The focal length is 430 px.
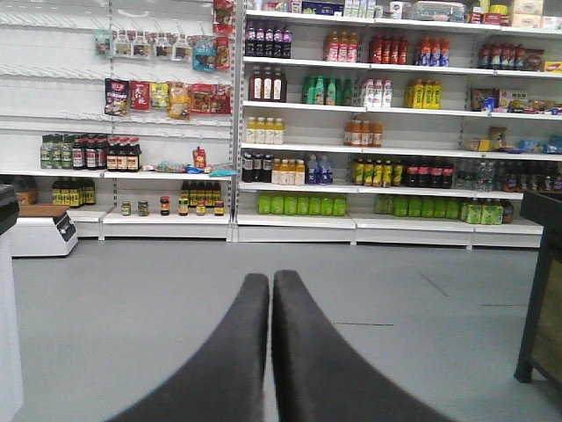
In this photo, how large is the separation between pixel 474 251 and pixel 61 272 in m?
2.69

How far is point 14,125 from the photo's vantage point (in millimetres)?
3195

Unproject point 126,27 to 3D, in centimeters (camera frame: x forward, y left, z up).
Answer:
(311.0, 103.6, 116.8)

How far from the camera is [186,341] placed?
1.83 meters

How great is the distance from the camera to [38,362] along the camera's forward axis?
164.2 cm

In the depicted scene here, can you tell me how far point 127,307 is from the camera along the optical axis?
2.10 meters

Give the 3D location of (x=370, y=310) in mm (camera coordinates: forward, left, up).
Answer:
(2156, -483, -584)

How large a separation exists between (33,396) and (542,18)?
3.57m

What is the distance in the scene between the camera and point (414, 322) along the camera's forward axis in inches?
81.46

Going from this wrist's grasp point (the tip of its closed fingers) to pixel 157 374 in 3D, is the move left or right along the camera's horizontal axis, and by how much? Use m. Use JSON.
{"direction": "left", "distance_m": 0.419}

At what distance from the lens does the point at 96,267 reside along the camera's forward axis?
2.55 m

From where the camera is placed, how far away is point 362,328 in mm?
1989

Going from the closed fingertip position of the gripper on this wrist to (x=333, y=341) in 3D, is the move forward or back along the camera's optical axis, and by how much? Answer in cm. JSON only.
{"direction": "back", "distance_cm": 4.8}

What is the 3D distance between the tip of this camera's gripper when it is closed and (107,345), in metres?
1.88

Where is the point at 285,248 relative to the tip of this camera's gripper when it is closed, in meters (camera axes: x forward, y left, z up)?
(2.783, -0.092, -0.344)

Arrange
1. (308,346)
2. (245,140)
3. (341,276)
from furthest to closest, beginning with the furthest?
(245,140), (341,276), (308,346)

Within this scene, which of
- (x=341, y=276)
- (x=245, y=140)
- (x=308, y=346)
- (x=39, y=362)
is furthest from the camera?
(x=245, y=140)

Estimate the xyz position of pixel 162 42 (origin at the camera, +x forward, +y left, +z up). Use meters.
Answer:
(3.138, 0.783, 1.073)

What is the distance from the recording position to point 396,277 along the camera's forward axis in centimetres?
256.6

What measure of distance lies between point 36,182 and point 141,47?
1.26 m

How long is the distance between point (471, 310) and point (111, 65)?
2797mm

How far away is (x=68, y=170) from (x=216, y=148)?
101.7 centimetres

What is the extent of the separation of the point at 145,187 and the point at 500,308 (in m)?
2.48

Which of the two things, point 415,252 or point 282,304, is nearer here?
point 282,304

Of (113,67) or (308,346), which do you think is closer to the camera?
(308,346)

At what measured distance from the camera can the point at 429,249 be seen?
3.09 m

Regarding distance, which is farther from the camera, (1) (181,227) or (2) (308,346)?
(1) (181,227)
